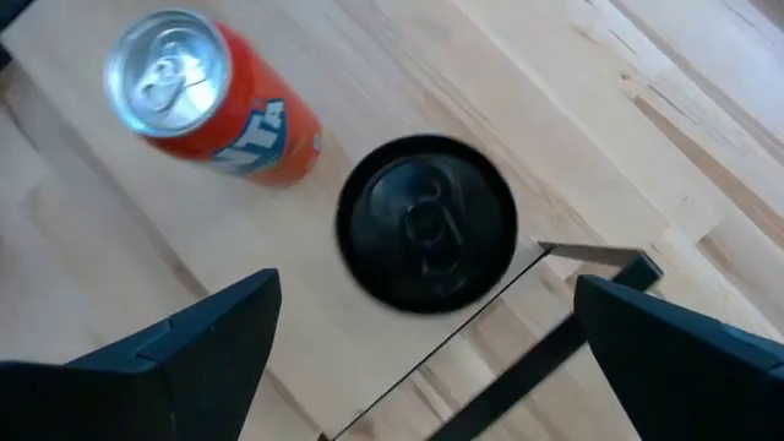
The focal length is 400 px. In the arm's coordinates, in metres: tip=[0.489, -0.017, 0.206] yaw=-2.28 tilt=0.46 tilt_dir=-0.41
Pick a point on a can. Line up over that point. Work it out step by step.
Can: pixel (200, 97)
Spot straight below the gripper: (439, 287)
Offset right in the image ≈ -0.101 m
Offset up in the image ≈ 0.076 m
Image right, in the arm's axes = (cos(yaw), sin(yaw)) = (cos(-2.28), sin(-2.28)) = (-0.651, -0.759)
Image up, in the arm's axes = (-sin(yaw), cos(yaw)) = (0.759, -0.651)
Move = offset right × image right + offset up × image up = -0.101 × (-0.651, -0.759) + 0.076 × (0.759, -0.651) = (0.123, 0.027) m
Target = tip + move = (0.489, -0.017) + (0.123, 0.027) = (0.612, 0.010) m
Distance to move = √(0.123² + 0.027²) = 0.126 m
Lined up before the move (within 0.02 m)? 0.126 ≥ 0.02, so no
